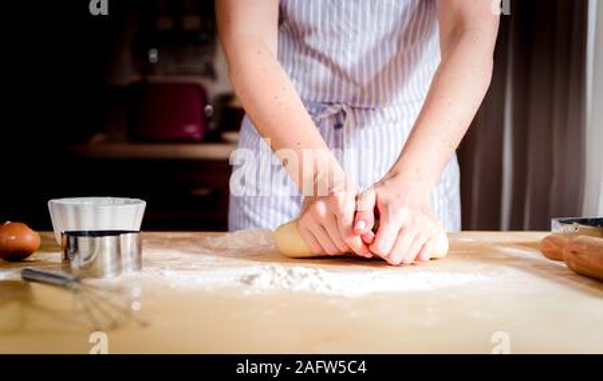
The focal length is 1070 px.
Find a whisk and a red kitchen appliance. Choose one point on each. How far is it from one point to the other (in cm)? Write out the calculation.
Whisk: pixel (90, 298), depth ~ 138.4 cm
Red kitchen appliance: pixel (168, 112), depth ~ 423.6 cm
Difference across the image ~ 51.9 cm
Depth difference = 423.6 - 138.4 = 285.2 cm
Total distance = sqrt(difference across the image**2 + depth difference**2) = sqrt(51.9**2 + 285.2**2) = 289.9 cm
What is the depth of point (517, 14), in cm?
304.0
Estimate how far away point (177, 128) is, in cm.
416.1
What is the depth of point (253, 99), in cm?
184.2
